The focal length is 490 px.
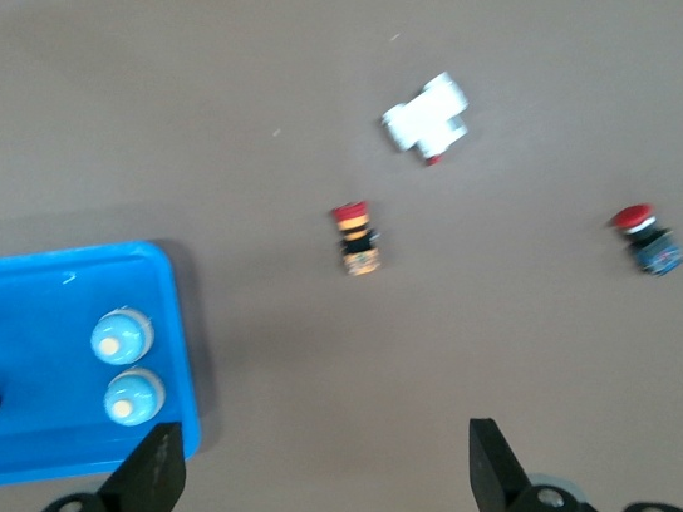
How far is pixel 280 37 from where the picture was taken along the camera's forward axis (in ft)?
1.744

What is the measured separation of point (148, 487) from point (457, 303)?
1.563 feet

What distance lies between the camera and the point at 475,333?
570mm

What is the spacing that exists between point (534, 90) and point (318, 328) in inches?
14.33

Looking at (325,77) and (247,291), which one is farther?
(247,291)

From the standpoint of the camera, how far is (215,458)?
1.971ft

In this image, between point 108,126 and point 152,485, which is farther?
point 108,126

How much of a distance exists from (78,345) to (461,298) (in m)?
0.456

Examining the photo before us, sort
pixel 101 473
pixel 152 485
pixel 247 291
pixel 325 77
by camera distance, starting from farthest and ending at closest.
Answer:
pixel 101 473, pixel 247 291, pixel 325 77, pixel 152 485

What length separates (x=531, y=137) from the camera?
1.762 feet

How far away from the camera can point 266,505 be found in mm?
607

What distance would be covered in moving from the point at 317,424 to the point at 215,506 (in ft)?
0.552

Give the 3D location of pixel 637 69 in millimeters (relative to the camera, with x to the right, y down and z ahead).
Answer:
(329, -207, 523)

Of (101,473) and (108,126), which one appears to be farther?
(101,473)

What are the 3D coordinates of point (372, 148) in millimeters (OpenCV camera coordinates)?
(35, -121, 544)

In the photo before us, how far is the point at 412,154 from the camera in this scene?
0.544 meters

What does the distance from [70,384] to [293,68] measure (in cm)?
45.6

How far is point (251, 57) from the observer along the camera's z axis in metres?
0.535

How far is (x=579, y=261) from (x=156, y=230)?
49.1cm

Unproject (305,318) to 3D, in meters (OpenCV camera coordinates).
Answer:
(-0.042, 0.073, 0.573)

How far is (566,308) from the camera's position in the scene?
561 millimetres

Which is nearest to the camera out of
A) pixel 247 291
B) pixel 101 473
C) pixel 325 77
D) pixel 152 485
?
pixel 152 485

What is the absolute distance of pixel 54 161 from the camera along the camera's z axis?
558 mm
